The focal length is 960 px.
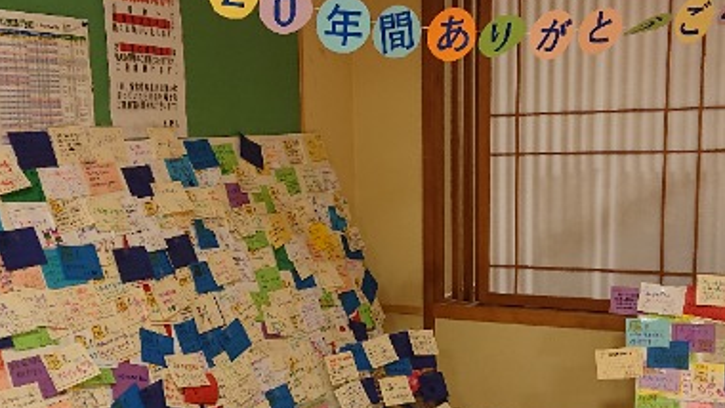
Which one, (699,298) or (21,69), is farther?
(699,298)

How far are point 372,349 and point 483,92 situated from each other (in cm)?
102

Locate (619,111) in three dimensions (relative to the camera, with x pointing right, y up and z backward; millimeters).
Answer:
(852, 304, -3251)

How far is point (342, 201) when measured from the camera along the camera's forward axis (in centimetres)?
330

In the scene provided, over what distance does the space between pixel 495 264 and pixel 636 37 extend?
0.90m

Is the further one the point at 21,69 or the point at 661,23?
the point at 661,23

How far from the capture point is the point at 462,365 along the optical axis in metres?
3.40

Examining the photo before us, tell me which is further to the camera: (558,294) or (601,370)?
(558,294)

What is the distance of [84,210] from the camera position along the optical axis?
2178mm

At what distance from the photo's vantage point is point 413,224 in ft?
11.4

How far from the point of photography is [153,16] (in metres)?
2.57

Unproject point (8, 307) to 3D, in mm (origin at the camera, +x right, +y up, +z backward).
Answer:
(-704, -207, -1895)

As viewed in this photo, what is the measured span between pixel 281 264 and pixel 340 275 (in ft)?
0.99

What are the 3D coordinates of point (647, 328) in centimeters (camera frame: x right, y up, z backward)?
(82, -36, -276)

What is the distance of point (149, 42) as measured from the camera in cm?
255

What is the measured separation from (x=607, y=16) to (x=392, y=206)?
1.26 meters

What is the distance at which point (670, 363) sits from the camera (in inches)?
108

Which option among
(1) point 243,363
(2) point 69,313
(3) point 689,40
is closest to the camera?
(2) point 69,313

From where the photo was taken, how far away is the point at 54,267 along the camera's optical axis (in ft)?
6.69

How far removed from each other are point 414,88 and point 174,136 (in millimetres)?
1130

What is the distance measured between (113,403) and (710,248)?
200 cm

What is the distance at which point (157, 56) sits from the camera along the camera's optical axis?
2.58 metres

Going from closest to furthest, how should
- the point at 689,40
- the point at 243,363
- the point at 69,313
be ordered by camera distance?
the point at 69,313
the point at 243,363
the point at 689,40
